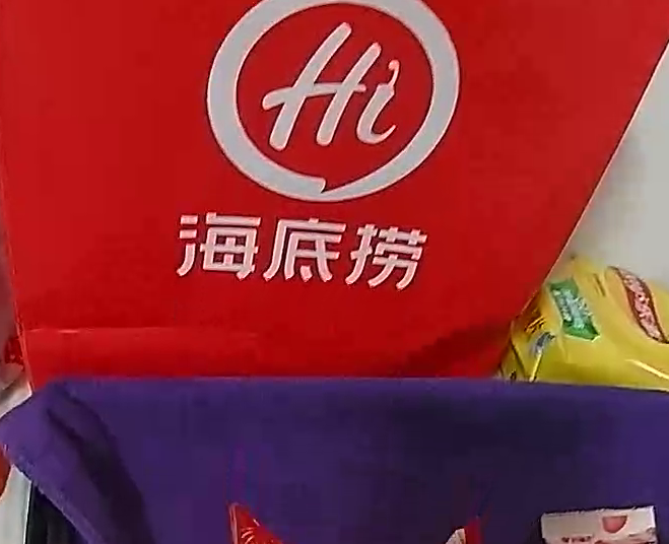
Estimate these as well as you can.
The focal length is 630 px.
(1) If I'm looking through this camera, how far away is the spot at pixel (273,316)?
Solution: 25.6 cm
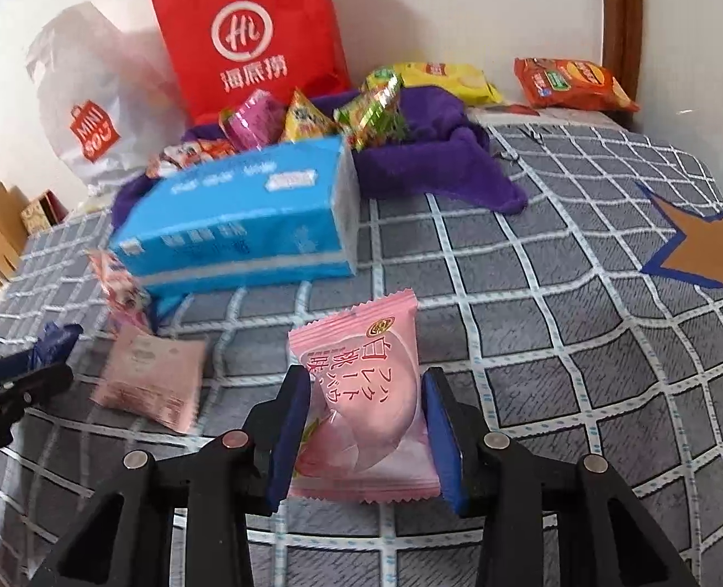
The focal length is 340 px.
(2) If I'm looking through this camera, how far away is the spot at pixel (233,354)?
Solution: 17.1 cm
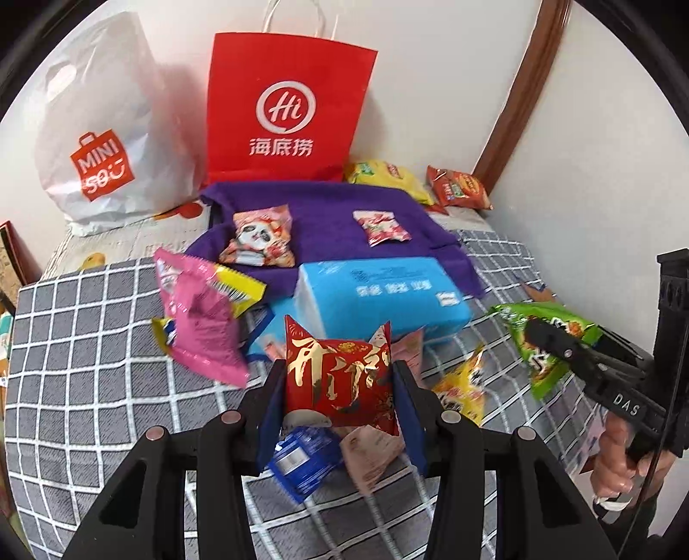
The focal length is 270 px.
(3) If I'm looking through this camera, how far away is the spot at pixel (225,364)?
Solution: 19.5 cm
